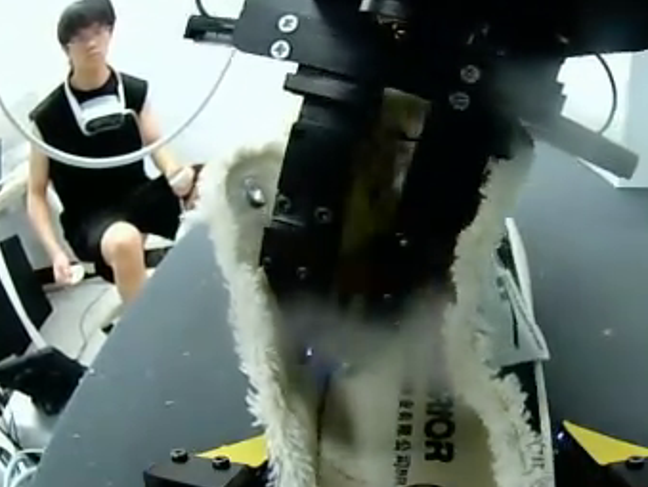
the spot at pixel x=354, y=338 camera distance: 0.124m.
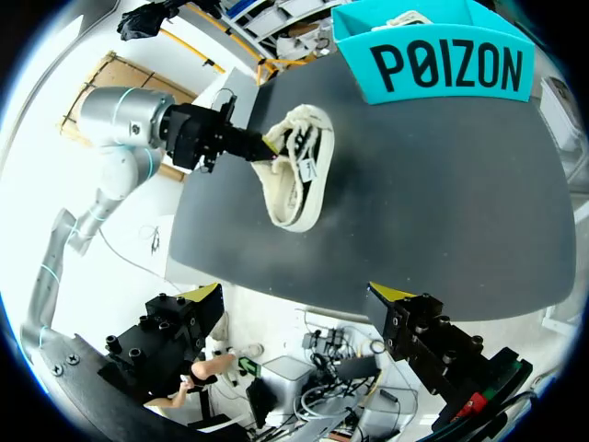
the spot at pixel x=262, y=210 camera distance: 0.407m.
